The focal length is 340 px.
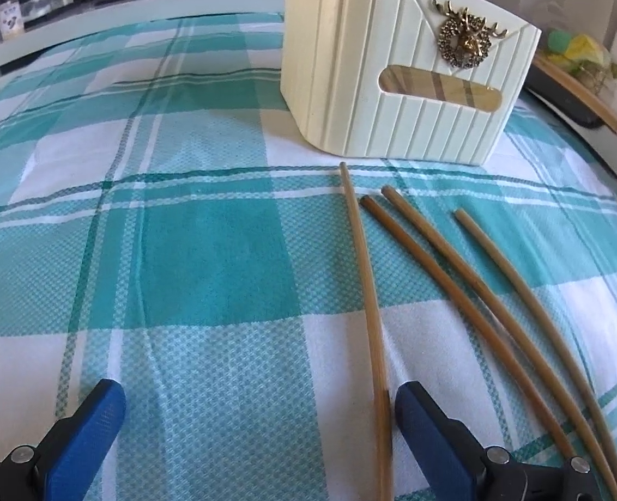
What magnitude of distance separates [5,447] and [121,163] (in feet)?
0.56

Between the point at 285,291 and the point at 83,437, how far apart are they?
0.09 meters

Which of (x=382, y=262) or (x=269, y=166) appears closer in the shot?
(x=382, y=262)

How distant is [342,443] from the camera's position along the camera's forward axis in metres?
0.10

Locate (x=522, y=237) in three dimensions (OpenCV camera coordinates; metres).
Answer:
(0.142, -0.013, 0.190)

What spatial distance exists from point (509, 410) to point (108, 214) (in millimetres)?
214

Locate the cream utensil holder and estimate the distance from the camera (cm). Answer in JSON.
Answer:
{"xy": [398, 65], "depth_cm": 16.5}

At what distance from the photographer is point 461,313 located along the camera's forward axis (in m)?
0.14

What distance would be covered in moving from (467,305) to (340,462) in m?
0.09

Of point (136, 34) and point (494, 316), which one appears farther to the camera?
point (136, 34)

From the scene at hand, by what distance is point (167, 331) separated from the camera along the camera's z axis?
0.387 ft

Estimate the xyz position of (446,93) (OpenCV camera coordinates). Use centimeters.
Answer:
(8.9, -9.9, 18.3)

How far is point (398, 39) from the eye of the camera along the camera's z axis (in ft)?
0.50

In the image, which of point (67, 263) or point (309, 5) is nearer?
point (67, 263)

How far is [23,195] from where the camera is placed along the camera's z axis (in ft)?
0.52

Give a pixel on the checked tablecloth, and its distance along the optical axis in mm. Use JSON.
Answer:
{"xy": [174, 267], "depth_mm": 138}

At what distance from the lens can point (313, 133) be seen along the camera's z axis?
206 millimetres

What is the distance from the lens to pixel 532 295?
0.15m

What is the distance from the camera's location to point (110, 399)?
8.7 centimetres
